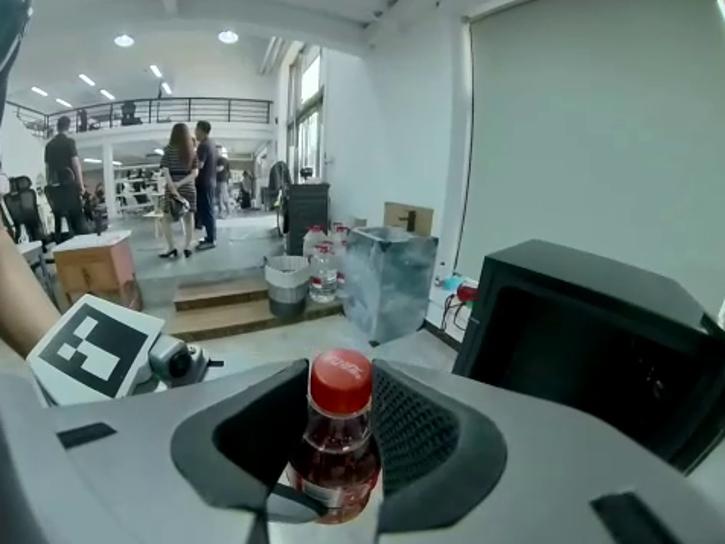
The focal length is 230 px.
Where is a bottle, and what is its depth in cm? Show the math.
Position in the image: (323, 270)
Edges: (322, 244), (322, 302)
Apparent size = 302 − 244 = 58 px
True size ≈ 53.0 cm
Depth = focal length × true size ÷ apparent size = 230 × 53.0 ÷ 58 = 210.2 cm
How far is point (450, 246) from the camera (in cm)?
169.1
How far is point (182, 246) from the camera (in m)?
2.456
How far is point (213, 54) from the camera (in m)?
4.794
